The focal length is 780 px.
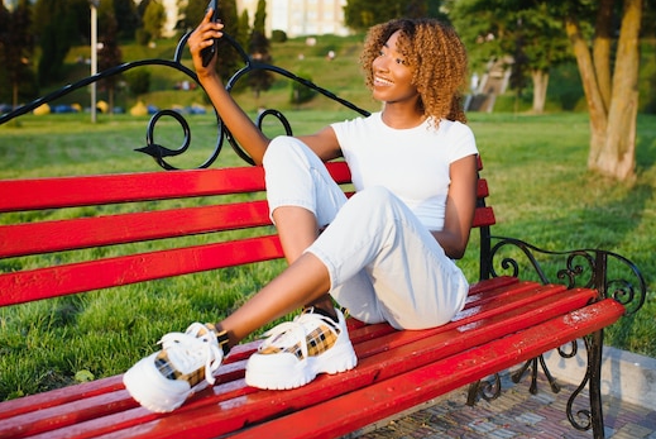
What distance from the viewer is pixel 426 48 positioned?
9.35 feet

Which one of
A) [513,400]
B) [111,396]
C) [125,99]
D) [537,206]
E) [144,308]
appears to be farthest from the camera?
[125,99]

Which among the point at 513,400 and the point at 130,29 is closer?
the point at 513,400

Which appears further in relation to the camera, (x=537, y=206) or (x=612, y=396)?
(x=537, y=206)

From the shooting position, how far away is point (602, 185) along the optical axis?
9.84m

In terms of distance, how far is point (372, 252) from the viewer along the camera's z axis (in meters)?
2.15

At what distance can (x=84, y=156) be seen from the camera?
43.4 feet

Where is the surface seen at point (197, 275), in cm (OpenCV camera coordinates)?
(-82, 35, 490)

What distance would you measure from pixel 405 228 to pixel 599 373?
1.25 m

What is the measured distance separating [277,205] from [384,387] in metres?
0.63

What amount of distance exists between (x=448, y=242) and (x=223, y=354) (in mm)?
1079

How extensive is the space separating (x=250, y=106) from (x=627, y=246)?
1185 inches

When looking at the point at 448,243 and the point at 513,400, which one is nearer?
the point at 448,243

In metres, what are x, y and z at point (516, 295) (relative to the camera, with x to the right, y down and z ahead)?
(0.74, 0.30, 3.06)

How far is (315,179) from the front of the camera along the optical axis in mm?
2434

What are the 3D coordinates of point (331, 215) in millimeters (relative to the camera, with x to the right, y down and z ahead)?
(12, -12, 2518)

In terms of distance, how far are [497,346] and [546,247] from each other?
3880mm

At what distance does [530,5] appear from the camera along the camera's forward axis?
34.9ft

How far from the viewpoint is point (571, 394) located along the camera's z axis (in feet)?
10.7

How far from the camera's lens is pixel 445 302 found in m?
2.46

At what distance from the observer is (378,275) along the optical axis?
7.55 feet

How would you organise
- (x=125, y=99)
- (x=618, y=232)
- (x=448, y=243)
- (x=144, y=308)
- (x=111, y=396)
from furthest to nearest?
(x=125, y=99)
(x=618, y=232)
(x=144, y=308)
(x=448, y=243)
(x=111, y=396)

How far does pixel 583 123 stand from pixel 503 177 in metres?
16.2
